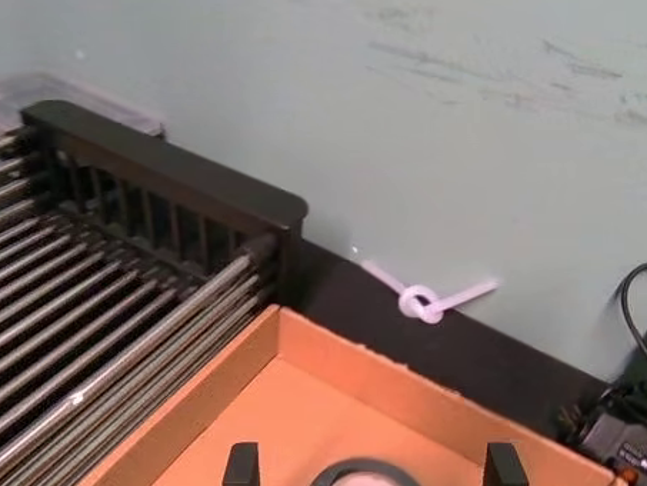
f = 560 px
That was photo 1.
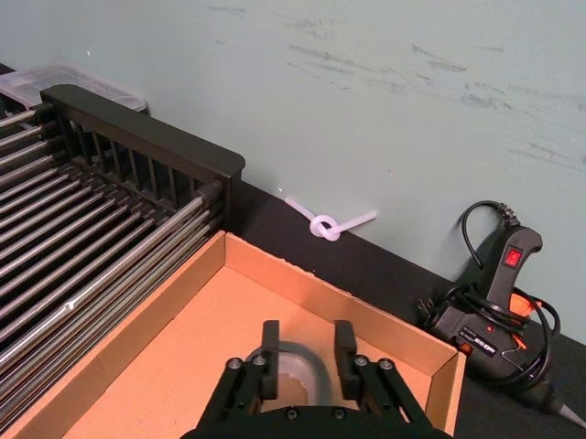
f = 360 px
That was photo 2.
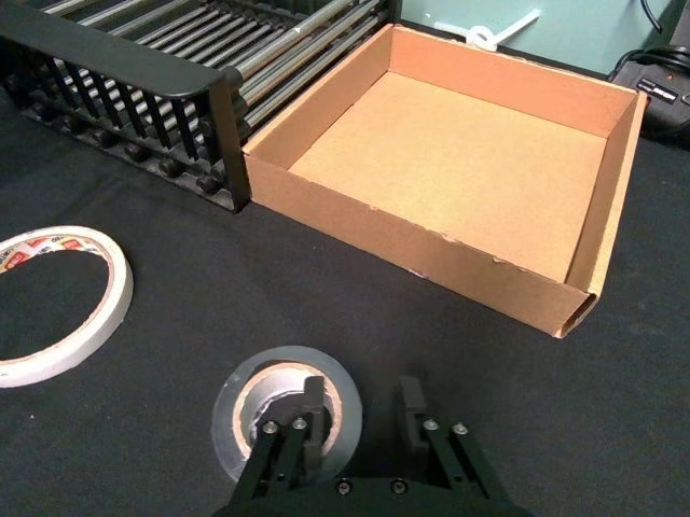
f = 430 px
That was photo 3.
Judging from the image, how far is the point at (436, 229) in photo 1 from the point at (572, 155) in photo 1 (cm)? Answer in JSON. {"value_cm": 10.1}
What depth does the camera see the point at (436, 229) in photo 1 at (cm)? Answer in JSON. {"value_cm": 36.6}
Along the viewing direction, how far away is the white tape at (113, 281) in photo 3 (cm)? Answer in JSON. {"value_cm": 21.9}
